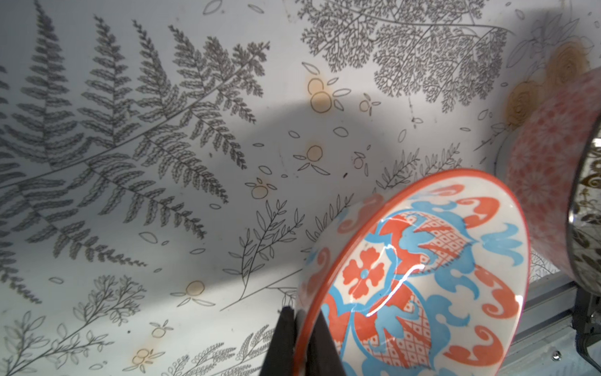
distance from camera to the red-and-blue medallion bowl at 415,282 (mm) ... 140
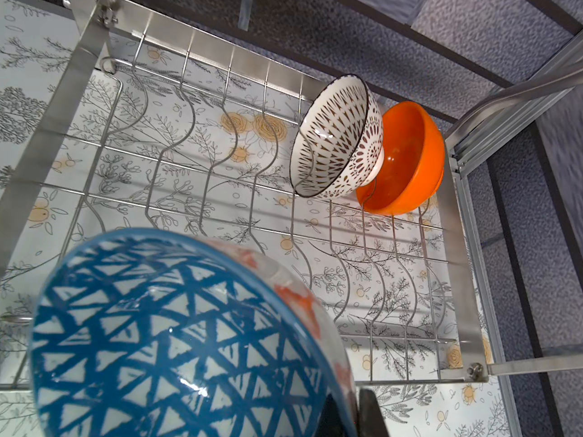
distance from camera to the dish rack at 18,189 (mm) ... 218
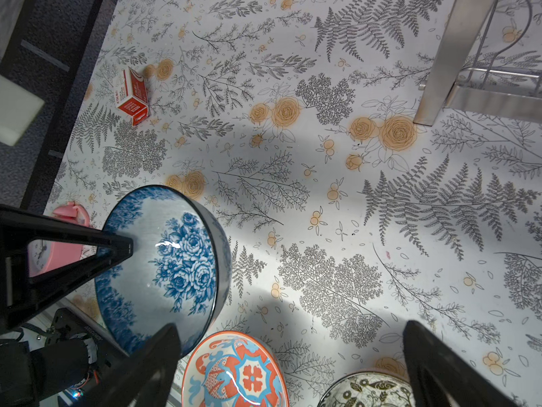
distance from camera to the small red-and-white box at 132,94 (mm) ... 403
